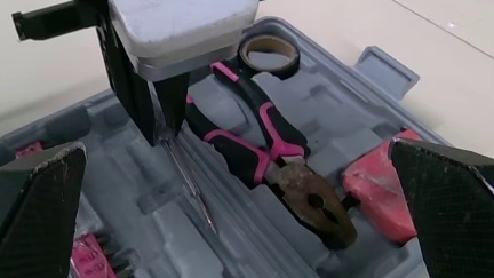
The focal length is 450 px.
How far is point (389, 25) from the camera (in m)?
0.36
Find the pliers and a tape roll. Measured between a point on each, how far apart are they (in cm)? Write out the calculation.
Pliers: pixel (308, 193), depth ~ 24.7 cm
Tape roll: pixel (260, 45), depth ~ 34.0 cm
Offset in the image plane ~ 9.8 cm
Depth offset = 34.0 - 24.7 = 9.3 cm
Distance = sqrt(offset in the image plane**2 + depth offset**2) = sqrt(9.8**2 + 9.3**2) = 13.5 cm
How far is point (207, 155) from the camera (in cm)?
26.4
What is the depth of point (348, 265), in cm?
22.4
